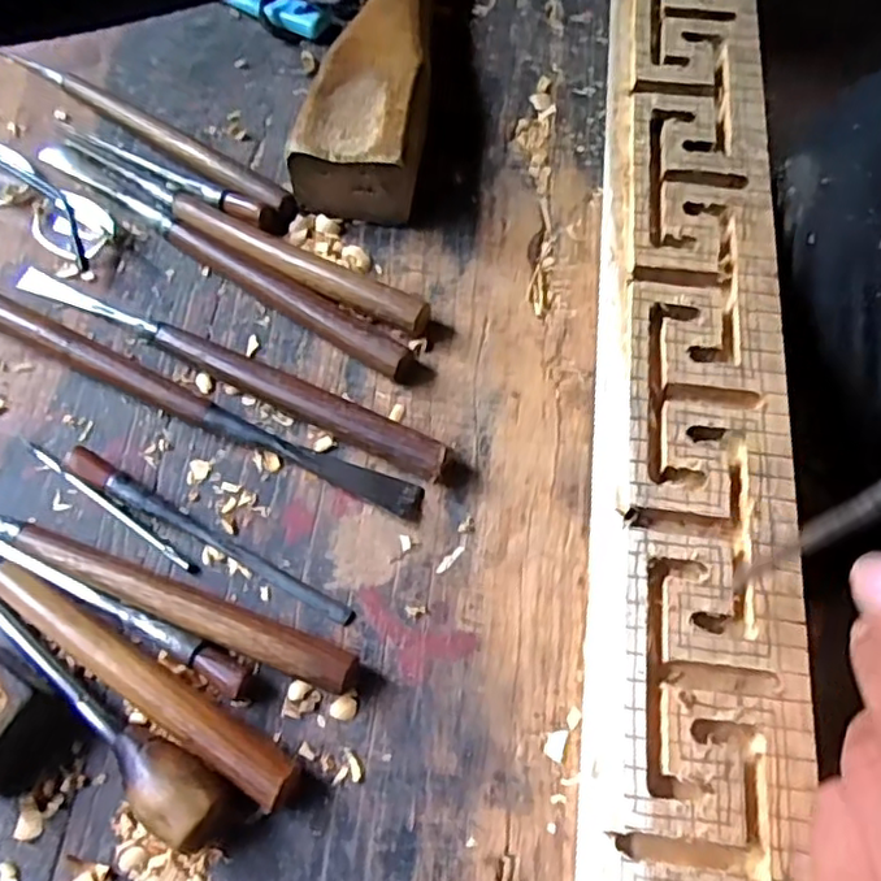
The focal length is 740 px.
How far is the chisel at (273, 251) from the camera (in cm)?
39.9
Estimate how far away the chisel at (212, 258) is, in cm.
39.6
